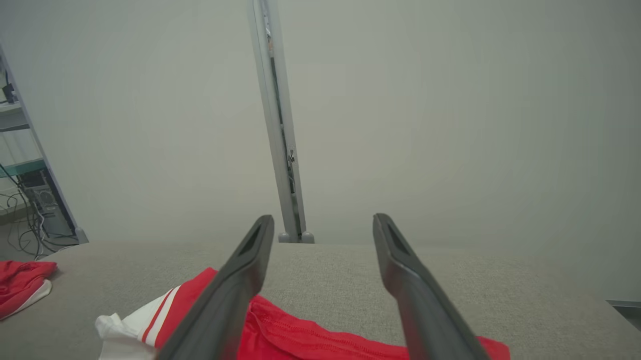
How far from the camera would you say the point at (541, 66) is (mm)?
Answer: 474 mm
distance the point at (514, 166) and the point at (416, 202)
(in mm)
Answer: 226 mm
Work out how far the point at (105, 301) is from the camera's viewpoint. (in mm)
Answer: 341 mm
